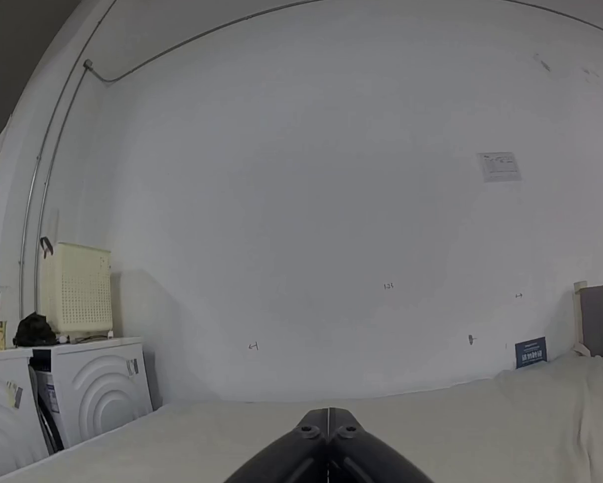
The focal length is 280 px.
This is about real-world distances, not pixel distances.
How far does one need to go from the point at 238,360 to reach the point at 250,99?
1456 millimetres

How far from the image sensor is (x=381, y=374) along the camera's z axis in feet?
3.514

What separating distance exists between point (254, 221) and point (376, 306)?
70.3 centimetres

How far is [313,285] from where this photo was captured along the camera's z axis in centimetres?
123.6

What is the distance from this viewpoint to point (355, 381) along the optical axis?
3.572 ft

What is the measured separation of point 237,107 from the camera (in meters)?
1.591

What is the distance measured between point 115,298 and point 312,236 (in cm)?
129.5

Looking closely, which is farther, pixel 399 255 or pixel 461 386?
pixel 399 255

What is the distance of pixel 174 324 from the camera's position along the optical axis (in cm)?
136.6

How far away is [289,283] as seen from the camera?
1.264 meters

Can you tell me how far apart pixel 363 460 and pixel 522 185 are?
1.547 m

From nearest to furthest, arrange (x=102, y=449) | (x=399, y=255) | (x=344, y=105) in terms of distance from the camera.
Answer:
(x=102, y=449), (x=399, y=255), (x=344, y=105)

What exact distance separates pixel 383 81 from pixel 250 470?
1.736m

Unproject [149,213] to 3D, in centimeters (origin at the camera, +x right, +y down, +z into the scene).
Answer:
(-92.2, -19.6, 157.4)

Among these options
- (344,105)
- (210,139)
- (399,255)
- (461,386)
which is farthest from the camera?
(210,139)

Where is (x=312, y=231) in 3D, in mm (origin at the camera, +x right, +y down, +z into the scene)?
(52, -45, 1296)

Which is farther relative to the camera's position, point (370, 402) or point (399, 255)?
point (399, 255)

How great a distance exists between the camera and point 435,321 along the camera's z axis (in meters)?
1.075

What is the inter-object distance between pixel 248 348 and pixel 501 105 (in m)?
1.880

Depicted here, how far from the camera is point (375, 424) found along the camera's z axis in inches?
27.93

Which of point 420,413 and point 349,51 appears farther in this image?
point 349,51

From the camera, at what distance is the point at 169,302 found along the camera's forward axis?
4.595 ft

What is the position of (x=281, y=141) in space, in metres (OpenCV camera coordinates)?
(-0.112, -0.532, 1.453)
